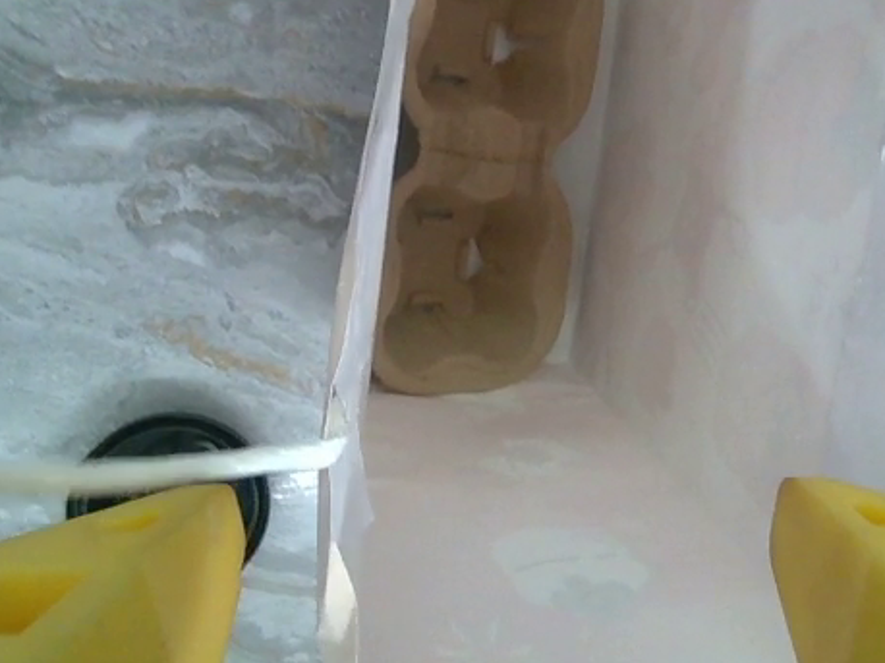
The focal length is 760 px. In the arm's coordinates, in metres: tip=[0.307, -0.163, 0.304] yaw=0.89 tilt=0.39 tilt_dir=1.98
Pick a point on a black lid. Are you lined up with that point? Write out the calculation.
Black lid: at (176, 432)
Where the gripper would land: (395, 257)
Error right in the picture ≈ -0.104 m
Error up in the picture ≈ -0.082 m
Picture right, in the arm's axes = (cos(yaw), sin(yaw)) = (cos(0.89), sin(0.89)) = (0.629, 0.777)
Picture up, in the arm's axes = (-sin(yaw), cos(yaw)) = (-0.777, 0.629)
Move = error right * picture right + error up * picture up = -0.104 * (0.629, 0.777) + (-0.082) * (-0.777, 0.629) = (-0.002, -0.132) m
Target = tip + move = (0.307, -0.163) + (-0.002, -0.132) = (0.305, -0.295) m
Length of the move = sqrt((-0.002)^2 + (-0.132)^2) = 0.132 m
Lined up (within 0.02 m)? 0.132 >= 0.02, so no
